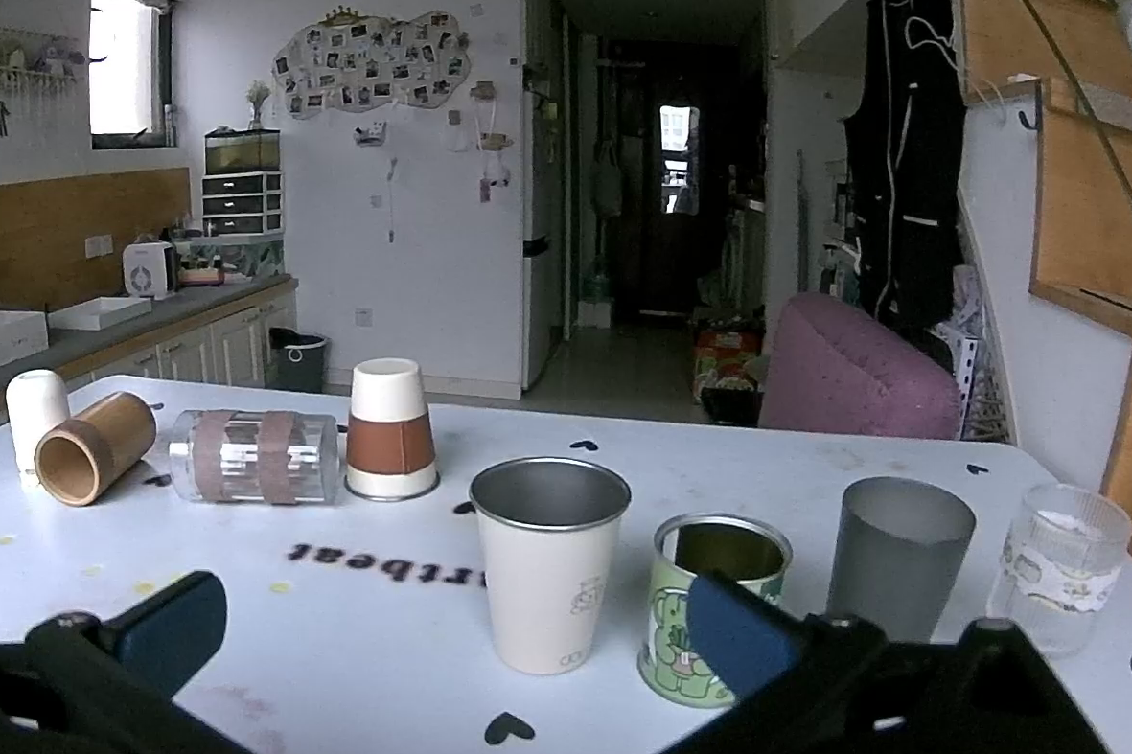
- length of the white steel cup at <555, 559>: 0.12m
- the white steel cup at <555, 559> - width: 0.07m
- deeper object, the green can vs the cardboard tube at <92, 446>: the cardboard tube
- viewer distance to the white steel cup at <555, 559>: 0.33m
